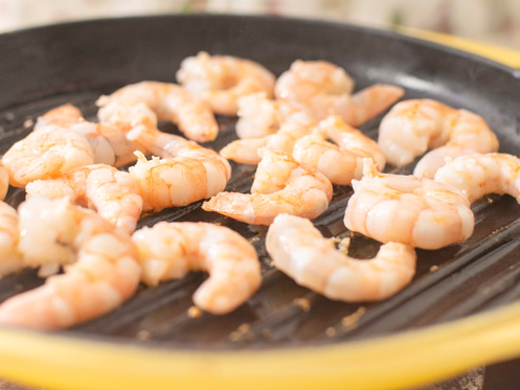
the peeled shrimp @ [335, 265] end-to-end length: 2 inches
the peeled shrimp @ [335, 265] z distance from camera: 13 inches
the shrimp @ [80, 277] camera depth: 12 inches
